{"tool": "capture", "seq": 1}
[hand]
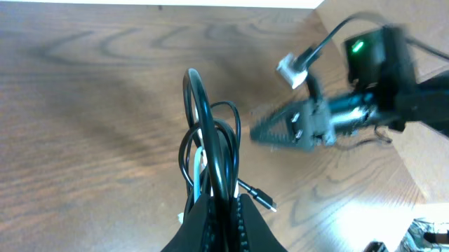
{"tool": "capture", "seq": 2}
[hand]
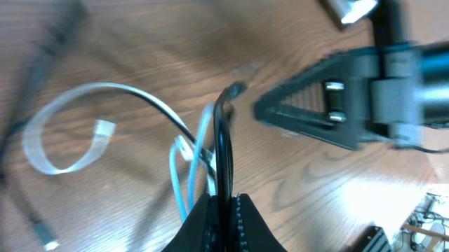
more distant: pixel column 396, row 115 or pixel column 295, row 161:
pixel column 295, row 161
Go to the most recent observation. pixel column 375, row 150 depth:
23 inches
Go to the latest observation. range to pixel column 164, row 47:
15 inches
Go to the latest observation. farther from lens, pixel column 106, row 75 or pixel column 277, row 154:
pixel column 277, row 154
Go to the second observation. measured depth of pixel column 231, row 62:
17 inches
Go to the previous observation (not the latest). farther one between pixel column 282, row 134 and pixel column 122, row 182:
pixel column 122, row 182
